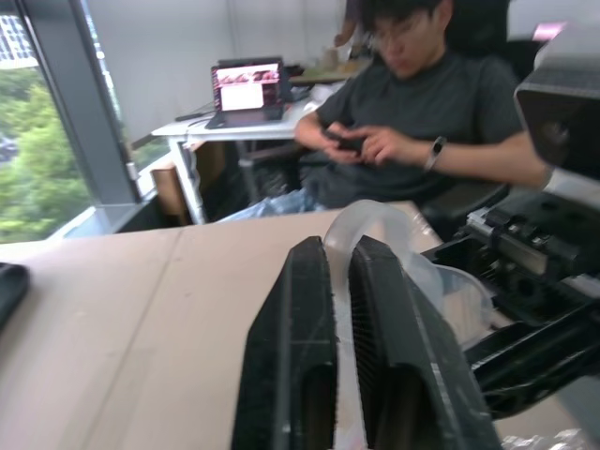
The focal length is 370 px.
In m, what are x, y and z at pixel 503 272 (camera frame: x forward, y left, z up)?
(0.133, -0.073, -0.017)

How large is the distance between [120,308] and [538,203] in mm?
436

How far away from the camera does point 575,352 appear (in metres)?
0.11

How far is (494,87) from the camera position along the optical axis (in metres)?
0.82

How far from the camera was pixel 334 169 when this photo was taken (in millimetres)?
946

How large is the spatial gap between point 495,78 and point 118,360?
90.6 cm

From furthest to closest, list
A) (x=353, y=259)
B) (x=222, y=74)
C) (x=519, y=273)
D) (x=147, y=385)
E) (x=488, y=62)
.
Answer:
1. (x=222, y=74)
2. (x=488, y=62)
3. (x=147, y=385)
4. (x=519, y=273)
5. (x=353, y=259)

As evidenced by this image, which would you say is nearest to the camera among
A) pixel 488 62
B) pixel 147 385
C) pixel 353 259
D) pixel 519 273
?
pixel 353 259

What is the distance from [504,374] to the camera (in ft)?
0.34

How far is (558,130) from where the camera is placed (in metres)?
0.12

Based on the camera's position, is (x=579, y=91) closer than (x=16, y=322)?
Yes

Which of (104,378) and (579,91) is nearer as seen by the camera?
(579,91)

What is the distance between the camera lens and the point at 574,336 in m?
0.11

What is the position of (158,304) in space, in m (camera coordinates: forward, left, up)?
(0.434, 0.171, -0.093)

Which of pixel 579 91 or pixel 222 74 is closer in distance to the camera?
pixel 579 91

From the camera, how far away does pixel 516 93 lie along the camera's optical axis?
122 mm

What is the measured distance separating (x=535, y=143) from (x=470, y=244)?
0.142ft

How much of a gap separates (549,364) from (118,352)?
381mm

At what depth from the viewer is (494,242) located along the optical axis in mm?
135

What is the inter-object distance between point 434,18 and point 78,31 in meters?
1.08

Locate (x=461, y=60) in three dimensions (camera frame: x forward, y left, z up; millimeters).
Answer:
(865, -375, 394)

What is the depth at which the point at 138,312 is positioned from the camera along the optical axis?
1.387 ft

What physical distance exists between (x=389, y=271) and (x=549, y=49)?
97 millimetres
